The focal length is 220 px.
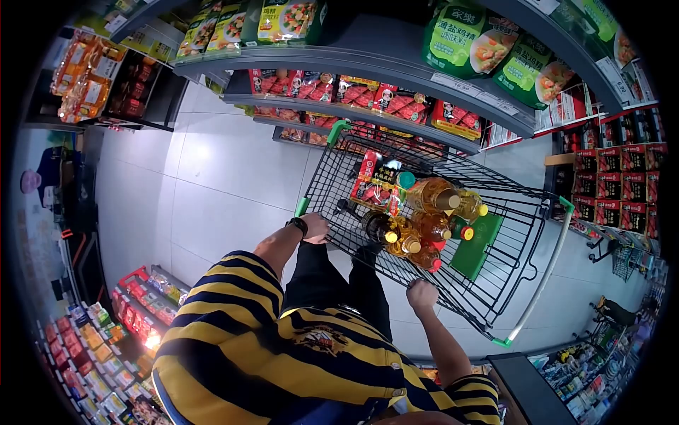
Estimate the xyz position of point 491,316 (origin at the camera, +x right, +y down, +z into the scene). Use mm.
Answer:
(487, 345, 522)

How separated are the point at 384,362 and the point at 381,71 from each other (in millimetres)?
488

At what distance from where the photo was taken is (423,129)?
0.648 m

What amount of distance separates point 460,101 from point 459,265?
61.7cm

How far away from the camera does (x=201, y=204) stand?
145.4 centimetres

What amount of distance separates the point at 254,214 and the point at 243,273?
4.233 feet

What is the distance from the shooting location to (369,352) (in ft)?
0.726

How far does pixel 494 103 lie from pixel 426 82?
0.491 ft

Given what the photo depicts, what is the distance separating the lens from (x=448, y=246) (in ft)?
2.725

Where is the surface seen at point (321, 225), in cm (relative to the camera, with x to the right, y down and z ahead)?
(-5.9, 4.3, 62.6)

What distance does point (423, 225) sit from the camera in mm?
809

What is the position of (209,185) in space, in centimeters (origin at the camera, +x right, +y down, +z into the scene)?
(-102.1, -18.8, 144.9)

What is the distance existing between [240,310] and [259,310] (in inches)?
1.47

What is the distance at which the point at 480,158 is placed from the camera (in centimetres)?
121.8

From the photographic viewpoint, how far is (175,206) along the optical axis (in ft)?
4.770

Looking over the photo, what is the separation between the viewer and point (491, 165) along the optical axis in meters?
1.247

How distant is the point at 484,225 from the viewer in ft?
2.283
